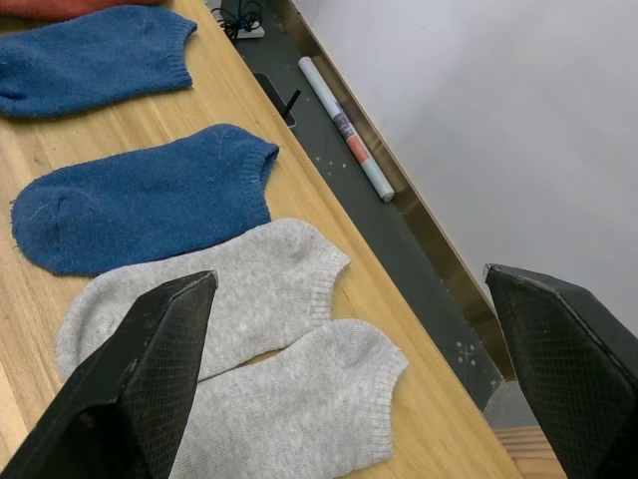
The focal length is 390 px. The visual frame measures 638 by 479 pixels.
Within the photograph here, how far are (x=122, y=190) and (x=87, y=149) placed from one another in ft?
0.15

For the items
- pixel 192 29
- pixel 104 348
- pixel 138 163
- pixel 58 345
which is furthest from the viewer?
pixel 192 29

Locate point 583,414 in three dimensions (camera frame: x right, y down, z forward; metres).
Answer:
(0.046, 0.031, 0.067)

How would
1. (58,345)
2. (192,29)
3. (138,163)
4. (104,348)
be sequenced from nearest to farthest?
1. (104,348)
2. (58,345)
3. (138,163)
4. (192,29)

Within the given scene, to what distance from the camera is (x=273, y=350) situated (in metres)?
0.26

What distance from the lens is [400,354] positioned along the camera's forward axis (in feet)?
0.93

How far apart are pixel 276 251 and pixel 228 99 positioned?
0.529 feet

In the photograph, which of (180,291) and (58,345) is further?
(58,345)

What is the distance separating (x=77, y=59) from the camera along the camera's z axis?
30.3 cm

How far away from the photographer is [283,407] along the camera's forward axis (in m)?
0.23

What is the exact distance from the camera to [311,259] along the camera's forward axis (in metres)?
0.30

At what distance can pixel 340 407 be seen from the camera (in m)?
0.25

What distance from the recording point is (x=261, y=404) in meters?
0.23

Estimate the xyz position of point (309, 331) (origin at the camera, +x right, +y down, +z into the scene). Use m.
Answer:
(-0.007, 0.066, 0.269)

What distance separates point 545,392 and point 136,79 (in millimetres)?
351

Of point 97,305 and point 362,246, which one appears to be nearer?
point 97,305

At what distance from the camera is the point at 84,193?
255 mm

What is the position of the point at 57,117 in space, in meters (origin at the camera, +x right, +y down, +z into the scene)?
(-0.193, -0.087, 0.282)

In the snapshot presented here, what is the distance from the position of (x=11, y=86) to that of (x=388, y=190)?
43.47 inches

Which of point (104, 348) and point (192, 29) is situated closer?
point (104, 348)

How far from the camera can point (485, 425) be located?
0.942 feet

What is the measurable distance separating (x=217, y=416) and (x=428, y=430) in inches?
5.81

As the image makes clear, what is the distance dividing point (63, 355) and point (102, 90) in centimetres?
20.4
